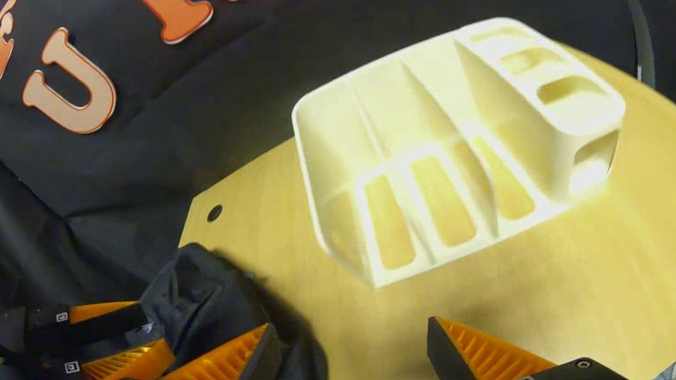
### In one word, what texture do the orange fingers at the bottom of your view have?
Ribbed

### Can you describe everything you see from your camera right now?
A pale, off-white plastic organiser with several compartments and slots sits on a light wooden table. Black fabric covers the background, with orange letter shapes near the top left. Orange ribbed gripper fingers show along the bottom edge, with some dark fabric at the lower left.

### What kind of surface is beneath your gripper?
It is a light, wood-coloured tabletop.

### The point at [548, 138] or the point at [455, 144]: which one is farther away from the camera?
The point at [455, 144]

